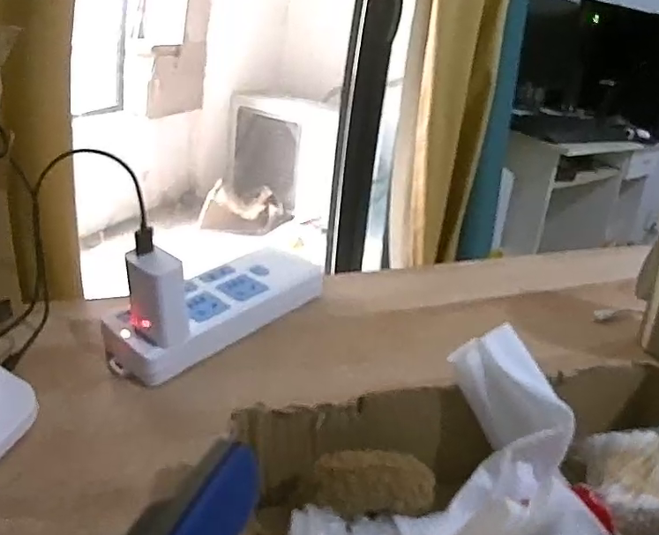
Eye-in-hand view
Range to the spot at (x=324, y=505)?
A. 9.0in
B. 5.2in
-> A
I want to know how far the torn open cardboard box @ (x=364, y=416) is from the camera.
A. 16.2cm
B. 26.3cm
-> B
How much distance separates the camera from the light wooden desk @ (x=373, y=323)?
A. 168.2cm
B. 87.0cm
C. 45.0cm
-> C
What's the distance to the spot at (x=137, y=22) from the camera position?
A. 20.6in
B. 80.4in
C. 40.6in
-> B
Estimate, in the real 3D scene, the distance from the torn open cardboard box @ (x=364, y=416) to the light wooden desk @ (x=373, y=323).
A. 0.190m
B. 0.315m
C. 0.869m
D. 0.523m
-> A
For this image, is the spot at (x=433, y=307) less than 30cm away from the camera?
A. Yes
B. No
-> B
